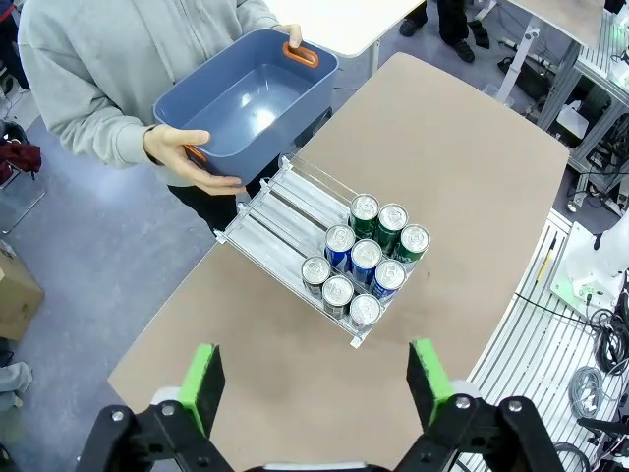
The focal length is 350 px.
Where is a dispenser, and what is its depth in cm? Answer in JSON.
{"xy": [280, 217], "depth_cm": 76.4}
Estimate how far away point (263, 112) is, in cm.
62.1
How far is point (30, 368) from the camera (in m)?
1.475
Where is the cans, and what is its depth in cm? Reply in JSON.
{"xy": [365, 268], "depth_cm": 57.6}
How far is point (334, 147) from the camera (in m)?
0.832
